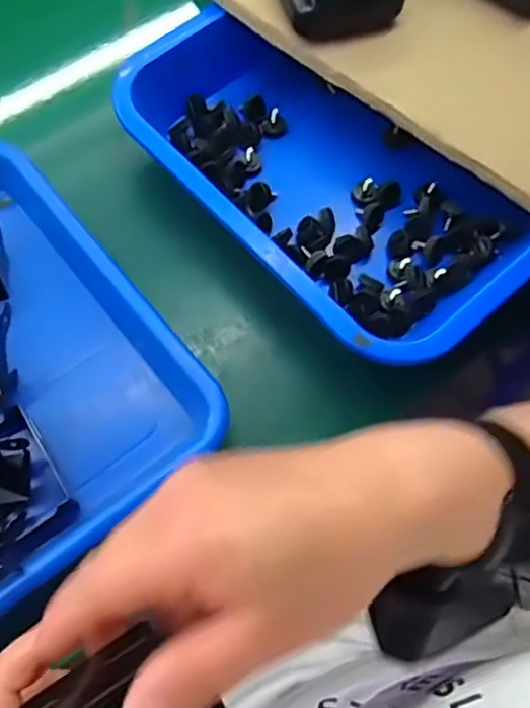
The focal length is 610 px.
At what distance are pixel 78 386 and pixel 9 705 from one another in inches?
6.99

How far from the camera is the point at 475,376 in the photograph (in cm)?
107.3

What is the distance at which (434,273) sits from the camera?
385mm

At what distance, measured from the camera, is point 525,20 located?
1.358 feet

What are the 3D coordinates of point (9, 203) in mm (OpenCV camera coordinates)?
(-165, -97, 385)

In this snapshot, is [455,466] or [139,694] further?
[455,466]

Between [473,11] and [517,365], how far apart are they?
0.737m

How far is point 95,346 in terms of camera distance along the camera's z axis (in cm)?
35.4

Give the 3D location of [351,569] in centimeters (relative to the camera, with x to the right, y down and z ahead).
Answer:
(2.7, 6.9, 19.2)

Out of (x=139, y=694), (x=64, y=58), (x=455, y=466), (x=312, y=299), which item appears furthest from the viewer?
(x=64, y=58)

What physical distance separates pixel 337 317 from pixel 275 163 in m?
0.159

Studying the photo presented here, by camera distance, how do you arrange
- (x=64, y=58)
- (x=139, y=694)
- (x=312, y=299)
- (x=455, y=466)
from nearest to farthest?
(x=139, y=694) < (x=455, y=466) < (x=312, y=299) < (x=64, y=58)

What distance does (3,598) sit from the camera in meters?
0.273

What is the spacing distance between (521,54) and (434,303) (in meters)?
0.190

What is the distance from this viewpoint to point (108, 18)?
1.002m

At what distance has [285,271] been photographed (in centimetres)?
33.9

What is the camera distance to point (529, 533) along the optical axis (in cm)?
22.8

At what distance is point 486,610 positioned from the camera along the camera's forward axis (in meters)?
0.274

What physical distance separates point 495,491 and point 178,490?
0.367 feet

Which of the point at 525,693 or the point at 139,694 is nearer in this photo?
the point at 139,694

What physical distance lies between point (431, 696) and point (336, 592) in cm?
10.0

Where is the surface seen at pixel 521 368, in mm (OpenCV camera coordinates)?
(426, 27, 1052)

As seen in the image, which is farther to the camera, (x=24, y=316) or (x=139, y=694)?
(x=24, y=316)
